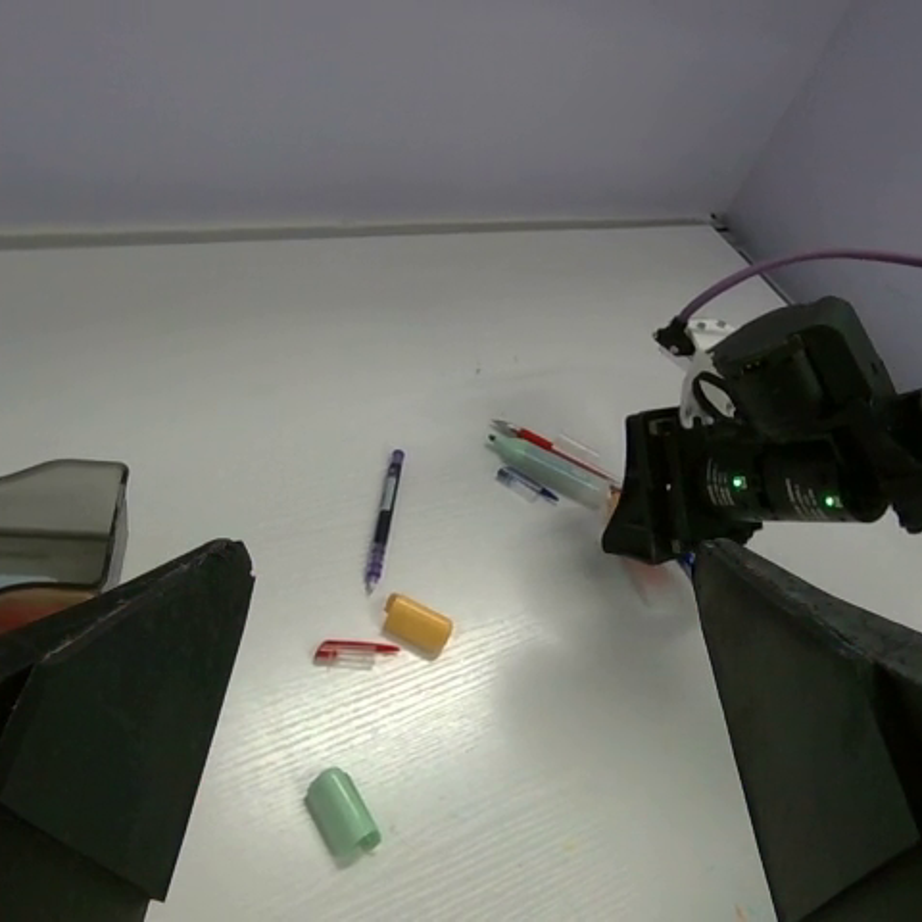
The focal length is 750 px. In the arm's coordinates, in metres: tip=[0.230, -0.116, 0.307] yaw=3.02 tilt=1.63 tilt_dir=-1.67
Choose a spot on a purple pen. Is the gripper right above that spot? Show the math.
Purple pen: pixel (381, 538)
Where the gripper would land: (306, 905)
Offset right in the image ≈ 0.012 m
Offset up in the image ≈ 0.217 m
Image right, in the arm's axes = (cos(yaw), sin(yaw)) = (cos(3.02), sin(3.02)) = (-0.993, 0.121)
Image up, in the arm's axes = (-sin(yaw), cos(yaw)) = (-0.121, -0.993)
Move = offset right × image right + offset up × image up = 0.012 × (-0.993, 0.121) + 0.217 × (-0.121, -0.993) = (-0.038, -0.214) m
Goal = tip + move = (0.230, -0.116) + (-0.038, -0.214) = (0.192, -0.330) m
Length of the move = √((-0.038)² + (-0.214)²) = 0.217 m
Lined up (within 0.02 m)? 0.217 ≥ 0.02, so no
